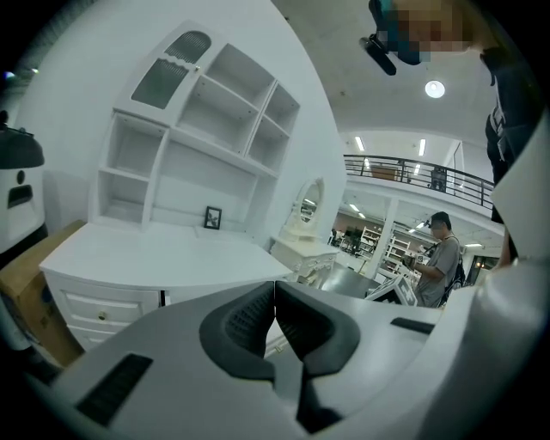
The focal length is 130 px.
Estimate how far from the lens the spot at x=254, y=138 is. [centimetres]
The camera is separated from the spot at x=254, y=138 by 97.2 centimetres.
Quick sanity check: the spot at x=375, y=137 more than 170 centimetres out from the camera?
Yes.
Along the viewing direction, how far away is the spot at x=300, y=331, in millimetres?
The z-distance from the camera to the spot at x=300, y=331 is 70 millimetres.
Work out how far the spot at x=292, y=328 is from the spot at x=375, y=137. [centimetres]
distance from the spot at x=292, y=328 to the spot at x=375, y=137 is roughly 643.8 centimetres
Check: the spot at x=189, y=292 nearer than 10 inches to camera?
No.
